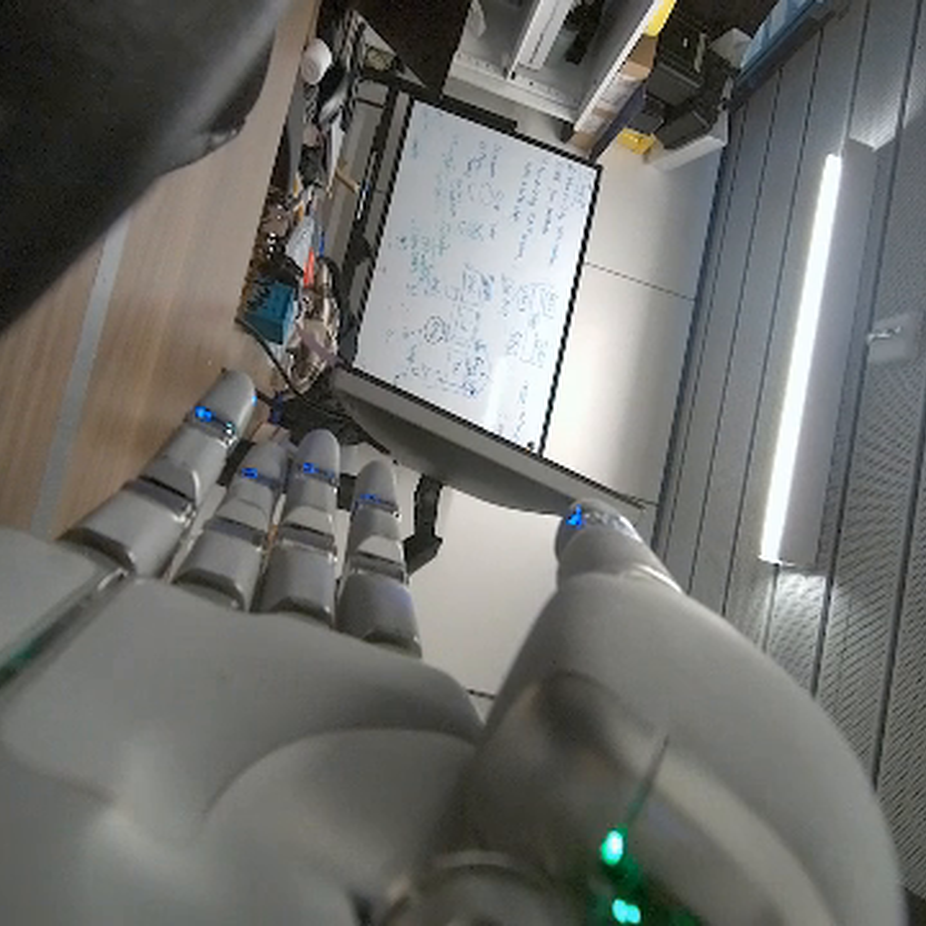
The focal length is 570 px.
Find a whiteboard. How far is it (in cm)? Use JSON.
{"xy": [469, 297], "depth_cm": 214.3}
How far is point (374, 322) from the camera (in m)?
2.084
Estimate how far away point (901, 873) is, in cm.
127.9
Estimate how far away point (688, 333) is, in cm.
256.8
